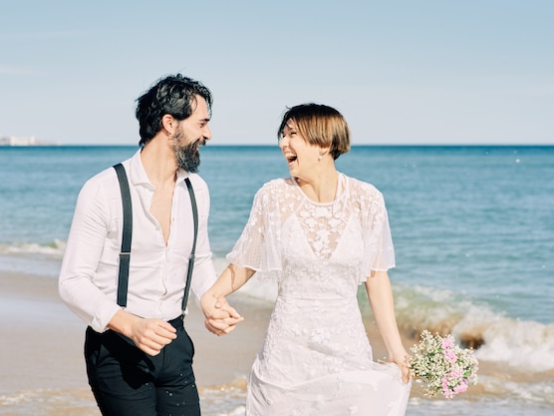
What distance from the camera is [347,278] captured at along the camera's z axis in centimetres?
390

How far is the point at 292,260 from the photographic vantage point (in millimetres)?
3860

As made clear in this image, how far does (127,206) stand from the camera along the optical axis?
11.2 ft

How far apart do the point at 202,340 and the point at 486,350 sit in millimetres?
3482

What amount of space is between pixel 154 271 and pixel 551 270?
15.5 metres

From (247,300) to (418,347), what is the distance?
29.1ft

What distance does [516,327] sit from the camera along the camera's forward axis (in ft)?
37.6

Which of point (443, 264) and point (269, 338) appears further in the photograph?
point (443, 264)

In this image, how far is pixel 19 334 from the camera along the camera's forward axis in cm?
958

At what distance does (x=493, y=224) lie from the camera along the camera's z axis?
2755 centimetres

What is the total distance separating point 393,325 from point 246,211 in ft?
91.1

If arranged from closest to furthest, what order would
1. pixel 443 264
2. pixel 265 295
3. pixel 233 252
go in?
pixel 233 252 < pixel 265 295 < pixel 443 264

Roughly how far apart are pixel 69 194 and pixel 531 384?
115ft

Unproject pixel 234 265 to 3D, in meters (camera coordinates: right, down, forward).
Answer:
(-0.20, 0.28, 4.06)

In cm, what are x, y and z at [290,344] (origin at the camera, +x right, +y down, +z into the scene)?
(6, 63, 390)

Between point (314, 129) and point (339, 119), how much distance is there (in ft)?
0.46

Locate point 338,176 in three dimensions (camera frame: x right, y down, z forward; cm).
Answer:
(29, -15, 401)

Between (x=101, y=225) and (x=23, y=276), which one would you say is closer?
(x=101, y=225)

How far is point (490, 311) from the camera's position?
13.2 meters

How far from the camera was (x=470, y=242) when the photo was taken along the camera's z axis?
2268cm

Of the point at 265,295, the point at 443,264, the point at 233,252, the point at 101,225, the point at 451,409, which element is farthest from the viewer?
the point at 443,264

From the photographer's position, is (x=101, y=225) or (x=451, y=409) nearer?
(x=101, y=225)

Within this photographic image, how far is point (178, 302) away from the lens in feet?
12.0
